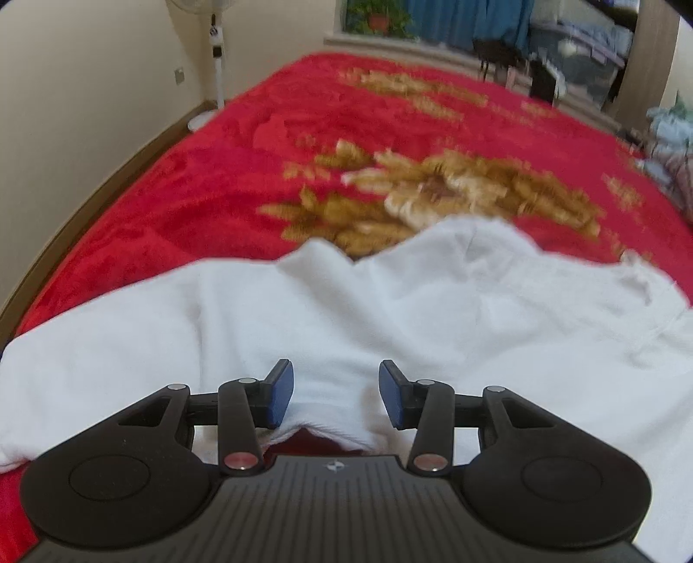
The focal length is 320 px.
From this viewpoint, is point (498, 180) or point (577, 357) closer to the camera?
point (577, 357)

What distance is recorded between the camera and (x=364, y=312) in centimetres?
19.1

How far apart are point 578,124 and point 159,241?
155.3 centimetres

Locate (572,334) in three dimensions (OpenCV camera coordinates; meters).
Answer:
(0.182, 0.035, 0.200)

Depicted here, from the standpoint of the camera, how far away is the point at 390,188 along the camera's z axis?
1.113ft

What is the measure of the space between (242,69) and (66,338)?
6.201 feet

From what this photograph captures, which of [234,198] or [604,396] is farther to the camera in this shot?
[234,198]

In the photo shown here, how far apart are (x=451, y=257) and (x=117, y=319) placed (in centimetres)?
24.1

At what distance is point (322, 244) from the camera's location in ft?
0.716

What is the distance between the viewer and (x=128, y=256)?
23.3 centimetres

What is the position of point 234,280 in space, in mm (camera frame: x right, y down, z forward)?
(-68, -6, 208)

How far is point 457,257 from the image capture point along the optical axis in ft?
0.744

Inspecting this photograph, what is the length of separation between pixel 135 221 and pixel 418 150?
37.6cm

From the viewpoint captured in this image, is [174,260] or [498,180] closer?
[174,260]

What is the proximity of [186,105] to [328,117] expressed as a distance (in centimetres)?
153.3

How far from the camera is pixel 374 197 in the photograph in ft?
1.060

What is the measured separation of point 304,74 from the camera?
730 millimetres

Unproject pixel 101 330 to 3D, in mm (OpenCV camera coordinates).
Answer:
(-160, 28, 175)

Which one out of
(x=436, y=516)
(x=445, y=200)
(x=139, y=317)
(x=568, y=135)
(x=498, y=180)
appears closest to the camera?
(x=436, y=516)

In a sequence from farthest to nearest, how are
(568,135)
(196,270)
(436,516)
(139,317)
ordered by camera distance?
(568,135) → (196,270) → (139,317) → (436,516)

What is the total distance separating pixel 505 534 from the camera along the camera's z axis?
0.037 metres

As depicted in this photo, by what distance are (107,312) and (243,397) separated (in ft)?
0.543

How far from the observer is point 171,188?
1.006ft
